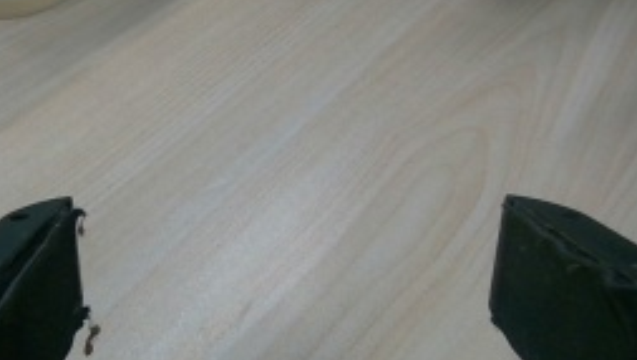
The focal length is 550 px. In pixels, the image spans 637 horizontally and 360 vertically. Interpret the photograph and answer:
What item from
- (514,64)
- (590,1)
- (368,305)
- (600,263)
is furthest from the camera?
(590,1)

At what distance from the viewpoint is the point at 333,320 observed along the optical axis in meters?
0.149

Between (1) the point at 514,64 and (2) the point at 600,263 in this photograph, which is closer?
(2) the point at 600,263

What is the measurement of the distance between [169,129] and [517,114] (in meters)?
0.124

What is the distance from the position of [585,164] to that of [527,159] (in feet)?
0.064

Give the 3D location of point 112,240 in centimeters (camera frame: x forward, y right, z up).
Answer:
(15.5, -6.1, -1.8)

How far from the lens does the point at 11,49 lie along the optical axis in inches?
7.79

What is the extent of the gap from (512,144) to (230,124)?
0.097m

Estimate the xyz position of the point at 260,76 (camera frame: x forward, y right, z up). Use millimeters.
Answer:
(205, -22, 39)

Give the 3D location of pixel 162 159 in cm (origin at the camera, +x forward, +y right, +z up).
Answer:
(17.5, -5.1, 0.7)

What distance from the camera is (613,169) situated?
19.7 cm

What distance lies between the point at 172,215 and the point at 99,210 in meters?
0.023

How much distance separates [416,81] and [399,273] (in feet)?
0.271

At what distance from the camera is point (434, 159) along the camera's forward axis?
0.190m

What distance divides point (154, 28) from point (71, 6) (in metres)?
0.039

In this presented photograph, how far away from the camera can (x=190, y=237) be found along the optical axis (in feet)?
0.522

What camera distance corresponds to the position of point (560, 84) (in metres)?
0.221

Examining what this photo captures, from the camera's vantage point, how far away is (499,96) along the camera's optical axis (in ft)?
0.700

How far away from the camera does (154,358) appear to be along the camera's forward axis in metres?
0.136

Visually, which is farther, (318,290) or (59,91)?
(59,91)

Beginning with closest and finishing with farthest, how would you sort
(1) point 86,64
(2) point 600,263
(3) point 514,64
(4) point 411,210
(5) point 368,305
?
(2) point 600,263 < (5) point 368,305 < (4) point 411,210 < (1) point 86,64 < (3) point 514,64

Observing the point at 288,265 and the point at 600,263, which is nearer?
the point at 600,263

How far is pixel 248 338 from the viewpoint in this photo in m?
0.143
